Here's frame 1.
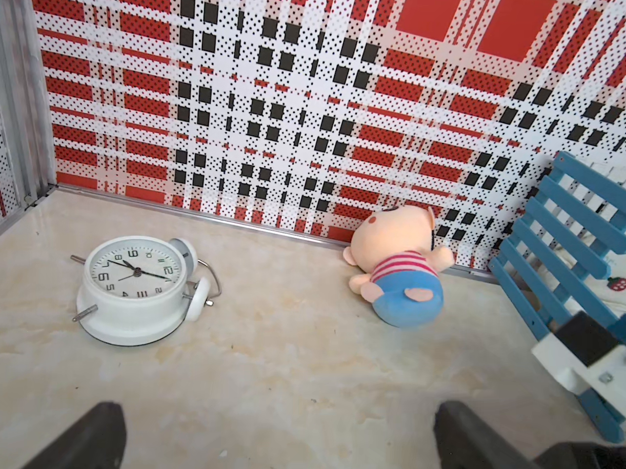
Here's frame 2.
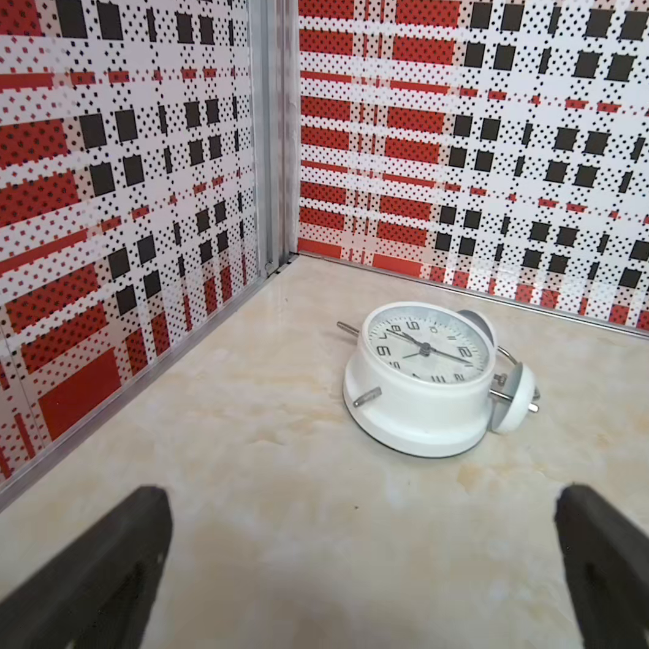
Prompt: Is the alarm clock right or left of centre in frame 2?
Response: right

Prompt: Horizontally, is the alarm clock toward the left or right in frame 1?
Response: left

